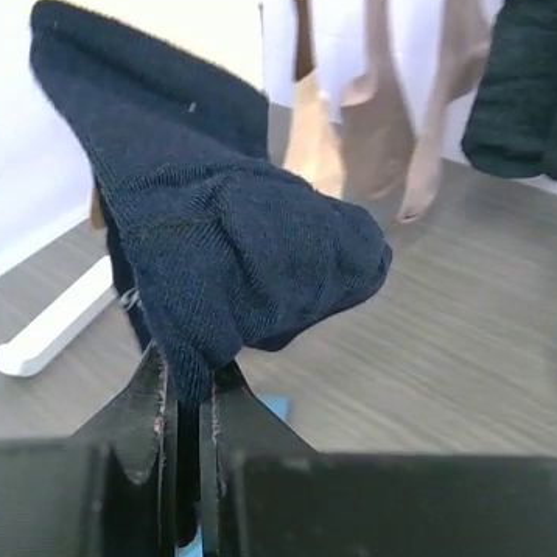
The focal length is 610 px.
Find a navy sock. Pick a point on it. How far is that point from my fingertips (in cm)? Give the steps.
Where the fingertips would meet: pixel (194, 360), depth ≈ 14.9 cm
Navy sock: pixel (220, 249), depth ≈ 11.3 cm
Forward = object depth - fingertip depth = 11.3 - 14.9 = -3.6 cm
Right of the fingertips ≈ 0.5 cm
Down from the fingertips ≈ -2.5 cm
Distance = √(forward² + right² + down²) = √((-3.6)² + 0.5² + (-2.5)²) = 4.4 cm
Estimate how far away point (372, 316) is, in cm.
50.4
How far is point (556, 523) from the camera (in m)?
0.03
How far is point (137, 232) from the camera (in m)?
0.11
